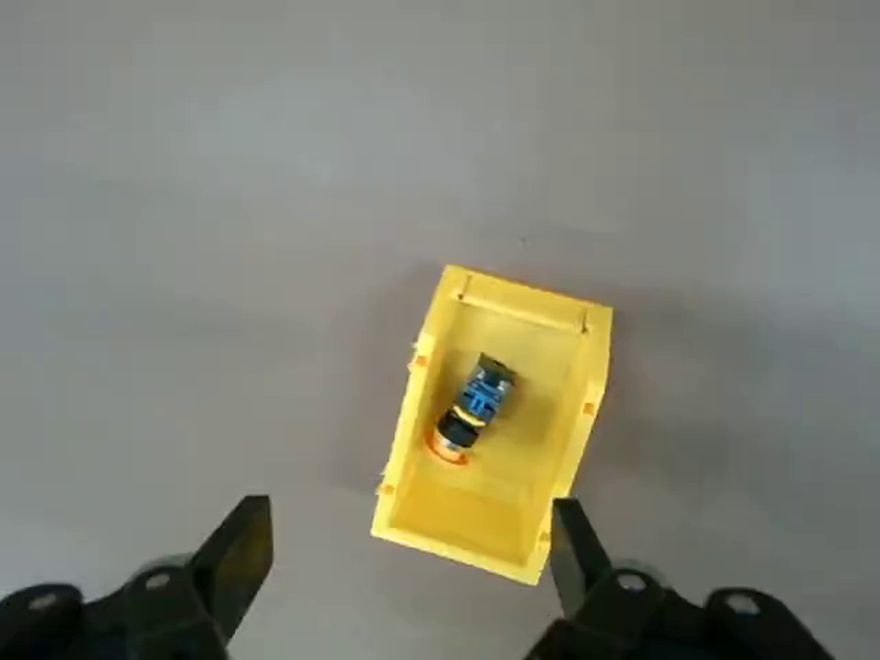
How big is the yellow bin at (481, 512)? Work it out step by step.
Actual span ≈ 18.5 cm
Edges: (451, 557), (534, 289)
Span in the image = √((534 − 451)² + (557 − 289)²) = 281 px
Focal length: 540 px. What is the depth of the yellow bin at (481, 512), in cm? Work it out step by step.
Depth = focal length × actual span ÷ span in the image = 540 × 18.5 ÷ 281 = 35.6 cm
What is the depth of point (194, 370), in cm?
41.9
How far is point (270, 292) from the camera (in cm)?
39.9
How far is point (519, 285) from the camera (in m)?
0.37
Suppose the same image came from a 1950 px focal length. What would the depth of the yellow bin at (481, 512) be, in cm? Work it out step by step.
Depth = focal length × actual span ÷ span in the image = 1950 × 18.5 ÷ 281 = 128.4 cm
